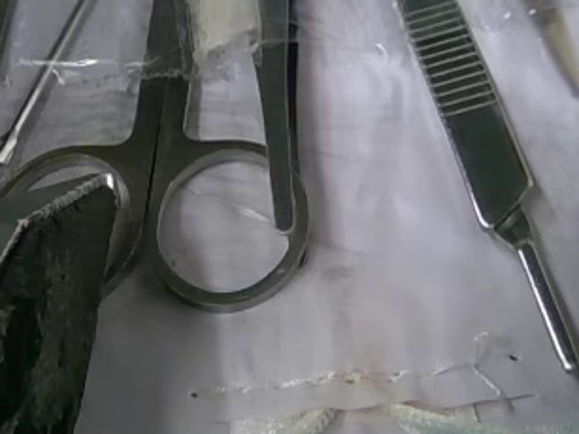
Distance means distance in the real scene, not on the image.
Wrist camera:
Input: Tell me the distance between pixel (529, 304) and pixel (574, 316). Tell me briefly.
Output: As the crow flies, pixel (529, 304) to pixel (574, 316) is 0.6 centimetres.
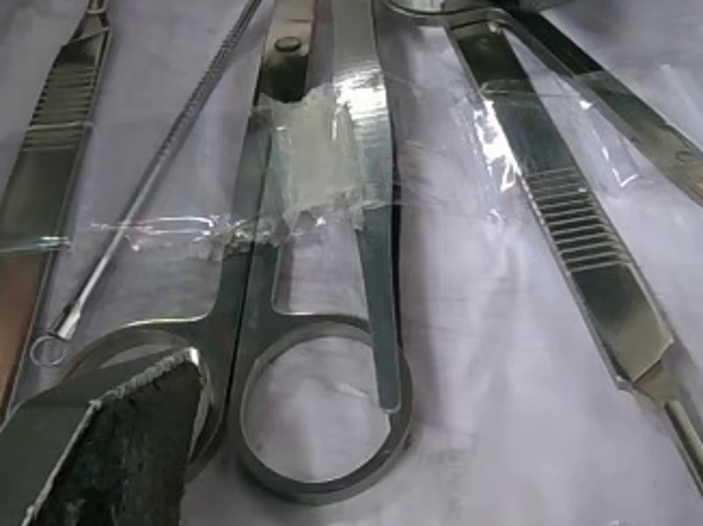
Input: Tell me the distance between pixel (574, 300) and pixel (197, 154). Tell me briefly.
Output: As the crow flies, pixel (574, 300) to pixel (197, 154) is 6.4 centimetres.
